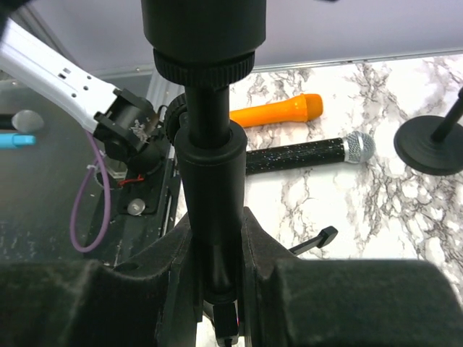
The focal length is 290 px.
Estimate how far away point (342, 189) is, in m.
0.44
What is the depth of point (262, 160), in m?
0.45
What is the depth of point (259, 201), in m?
0.45
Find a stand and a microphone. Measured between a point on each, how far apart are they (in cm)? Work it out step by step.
Stand: pixel (428, 142), depth ~ 43.6 cm
Microphone: pixel (26, 121), depth ~ 58.7 cm
Difference in the image plane ~ 73.8 cm
Depth difference = 58.7 - 43.6 = 15.1 cm
Total distance = sqrt(difference in the image plane**2 + depth difference**2) = sqrt(73.8**2 + 15.1**2) = 75.3 cm
